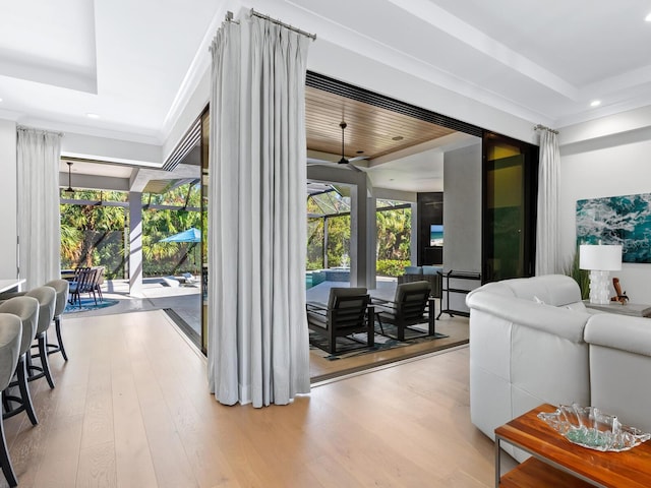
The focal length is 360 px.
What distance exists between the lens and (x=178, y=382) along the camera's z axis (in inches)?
122

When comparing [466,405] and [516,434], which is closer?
[516,434]

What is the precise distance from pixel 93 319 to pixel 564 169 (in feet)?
25.3

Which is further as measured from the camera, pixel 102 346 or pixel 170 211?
pixel 170 211

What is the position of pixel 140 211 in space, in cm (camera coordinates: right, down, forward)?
(-476, -83, 917)

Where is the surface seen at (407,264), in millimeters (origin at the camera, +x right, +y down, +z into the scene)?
(3182, 810, 13828)

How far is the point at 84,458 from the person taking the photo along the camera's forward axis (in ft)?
6.63

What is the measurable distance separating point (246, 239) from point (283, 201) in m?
0.41

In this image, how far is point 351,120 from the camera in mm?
5426

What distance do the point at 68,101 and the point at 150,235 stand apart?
6595 millimetres

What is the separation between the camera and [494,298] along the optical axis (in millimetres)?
2146

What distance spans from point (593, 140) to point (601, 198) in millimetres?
856

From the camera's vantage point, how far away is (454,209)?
666 centimetres

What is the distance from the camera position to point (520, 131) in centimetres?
510

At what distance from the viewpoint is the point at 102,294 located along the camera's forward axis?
8.83 m

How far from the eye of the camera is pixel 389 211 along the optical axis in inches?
572

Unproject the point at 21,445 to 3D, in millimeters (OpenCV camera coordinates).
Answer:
(-1828, 1216, 2143)

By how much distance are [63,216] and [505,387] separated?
11.9 meters

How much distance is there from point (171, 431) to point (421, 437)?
5.27 feet

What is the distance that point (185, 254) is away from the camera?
1134 centimetres

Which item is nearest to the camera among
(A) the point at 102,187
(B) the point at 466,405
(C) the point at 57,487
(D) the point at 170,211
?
(C) the point at 57,487

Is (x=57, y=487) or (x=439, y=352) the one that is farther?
(x=439, y=352)

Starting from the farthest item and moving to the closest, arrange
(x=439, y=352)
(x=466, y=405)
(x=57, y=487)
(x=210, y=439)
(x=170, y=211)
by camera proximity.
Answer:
(x=170, y=211), (x=439, y=352), (x=466, y=405), (x=210, y=439), (x=57, y=487)
